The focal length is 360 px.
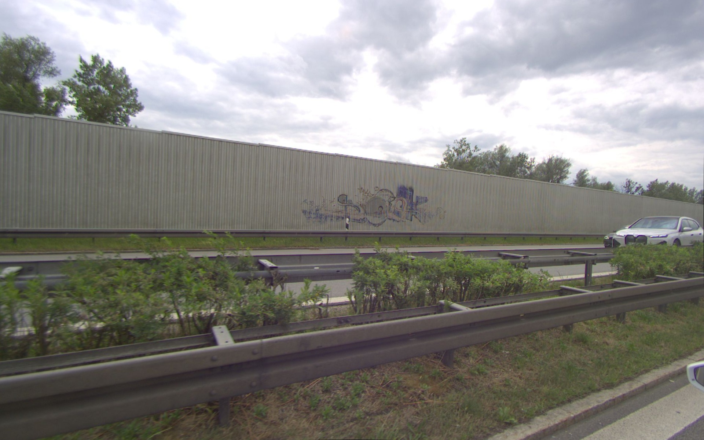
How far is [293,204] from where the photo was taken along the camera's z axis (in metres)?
17.8

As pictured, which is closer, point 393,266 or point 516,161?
point 393,266

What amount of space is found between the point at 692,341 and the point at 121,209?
655 inches

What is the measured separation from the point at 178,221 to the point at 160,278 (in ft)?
44.7

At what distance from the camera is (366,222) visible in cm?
2004

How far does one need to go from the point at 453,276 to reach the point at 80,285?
3460 mm

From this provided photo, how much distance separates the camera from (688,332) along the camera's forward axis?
4683 mm

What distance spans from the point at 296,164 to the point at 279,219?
276cm

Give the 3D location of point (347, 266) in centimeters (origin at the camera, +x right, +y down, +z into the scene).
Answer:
(-9, 46, 398)

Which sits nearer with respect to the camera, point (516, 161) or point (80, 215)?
point (80, 215)

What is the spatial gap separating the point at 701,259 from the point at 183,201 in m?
16.5

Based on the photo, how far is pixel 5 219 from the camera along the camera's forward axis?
12.5 meters

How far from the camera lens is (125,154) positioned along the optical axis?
14156 millimetres

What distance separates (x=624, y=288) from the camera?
14.2 ft

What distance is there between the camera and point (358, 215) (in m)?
19.8

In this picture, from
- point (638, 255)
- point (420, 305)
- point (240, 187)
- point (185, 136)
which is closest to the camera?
point (420, 305)

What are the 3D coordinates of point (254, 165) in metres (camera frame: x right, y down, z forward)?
(-4.65, -2.55, 16.74)

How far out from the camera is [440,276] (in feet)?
12.8

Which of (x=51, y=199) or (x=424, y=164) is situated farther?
(x=424, y=164)

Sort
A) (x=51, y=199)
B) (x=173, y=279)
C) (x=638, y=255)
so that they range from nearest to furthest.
(x=173, y=279) → (x=638, y=255) → (x=51, y=199)

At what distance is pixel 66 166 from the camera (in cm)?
1328

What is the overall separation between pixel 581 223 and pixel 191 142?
31748 mm

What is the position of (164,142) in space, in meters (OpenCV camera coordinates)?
(-7.82, -3.17, 14.81)
